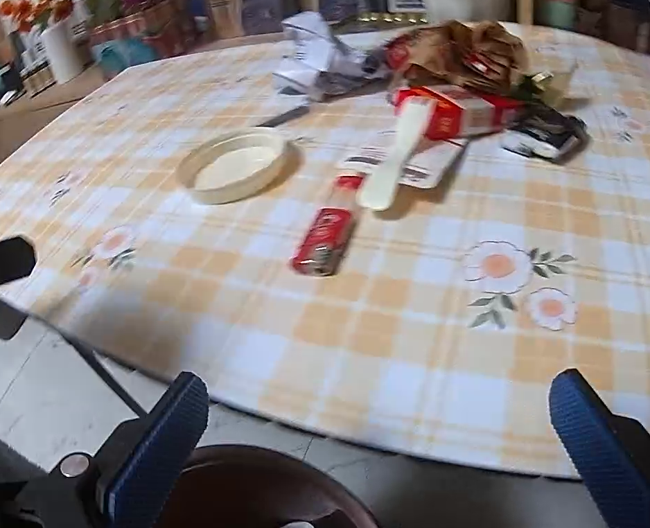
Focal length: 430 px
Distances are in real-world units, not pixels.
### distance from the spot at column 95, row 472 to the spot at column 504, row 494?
~63.7 centimeters

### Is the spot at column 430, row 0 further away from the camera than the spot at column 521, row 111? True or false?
true

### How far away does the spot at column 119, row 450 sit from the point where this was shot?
Roughly 7.5 centimeters.

